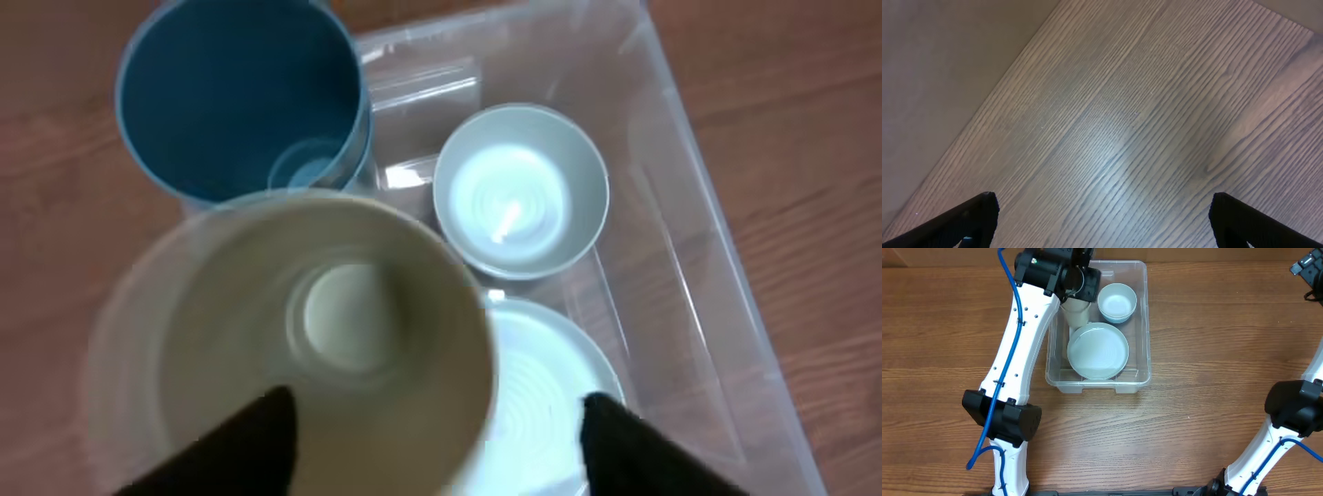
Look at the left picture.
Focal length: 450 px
How much should the hand move in the plane normal to the approach direction to point right at the blue cup seen at x=244, y=103?
[A] left 9.8 centimeters, then up 4.1 centimeters
[B] right 9.8 centimeters, then down 4.1 centimeters
[C] left 9.8 centimeters, then down 4.1 centimeters
[D] right 9.8 centimeters, then up 4.1 centimeters
Answer:
[A]
Robot, is the white bowl seen at x=522, y=192 under 50 centimeters from your finger tips?
[A] No
[B] Yes
Answer:
[B]
Should the TCP slide left or right to align with the white plate seen at x=560, y=379?
[A] left
[B] right
Answer:
[B]
Estimate how much forward motion is left before the fingertips come level with the blue cup seen at x=244, y=103.
[A] 10.4 centimeters
[B] 15.9 centimeters
[C] 4.5 centimeters
[D] 6.9 centimeters
Answer:
[B]
